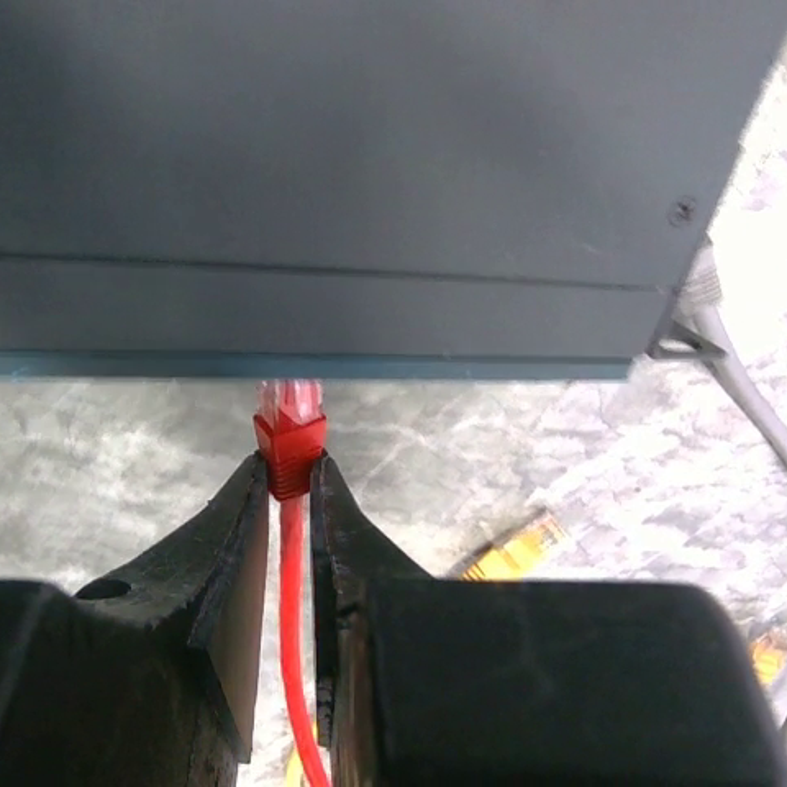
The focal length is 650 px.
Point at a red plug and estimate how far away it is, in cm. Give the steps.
Location: (291, 422)
Edge pixels: (257, 444), (325, 432)
Size in the image = √((325 − 257)² + (444 − 432)²) = 69 px
Real size ≈ 1.4 cm
Depth = focal length × real size / size in the image = 650 × 1.4 / 69 = 13.2 cm
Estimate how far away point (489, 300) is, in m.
0.113
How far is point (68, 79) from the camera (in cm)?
8.2
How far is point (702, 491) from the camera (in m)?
0.224
